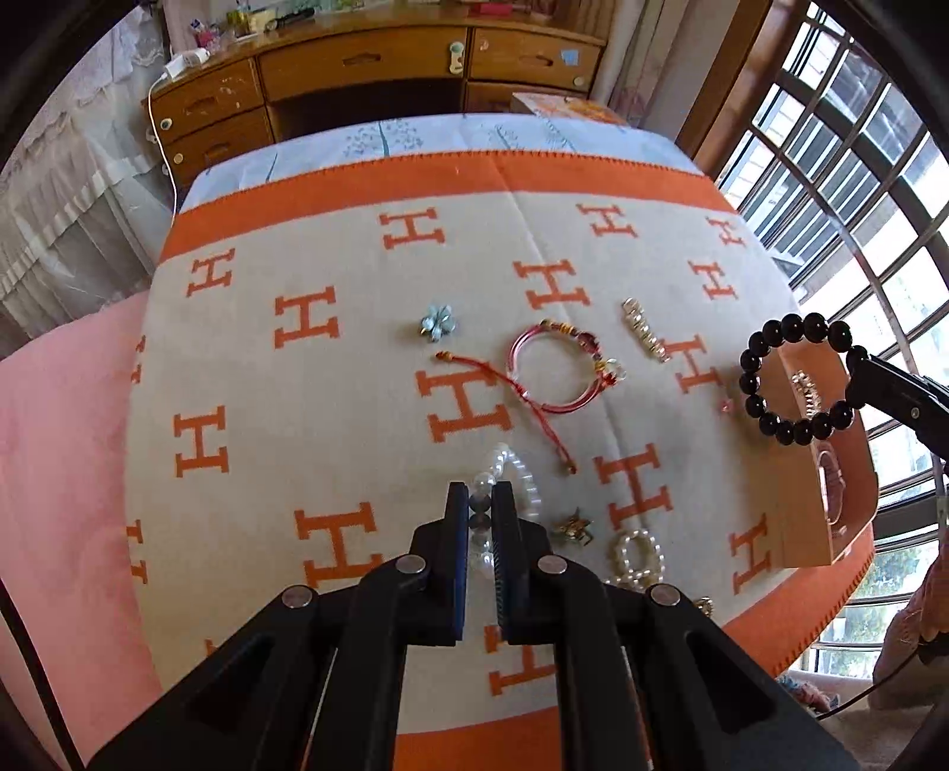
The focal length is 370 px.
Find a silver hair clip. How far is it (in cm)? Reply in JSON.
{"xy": [637, 322], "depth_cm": 24.2}
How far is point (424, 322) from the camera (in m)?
0.212
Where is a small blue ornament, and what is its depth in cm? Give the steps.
Location: (439, 322)
Edge pixels: (420, 324), (456, 324)
Size in the image = 456 − 420 = 36 px
Real size ≈ 2.2 cm
Distance = focal length × real size ÷ size in the image = 370 × 2.2 ÷ 36 = 22.6 cm
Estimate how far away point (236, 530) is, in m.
0.171
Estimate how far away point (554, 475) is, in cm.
20.0
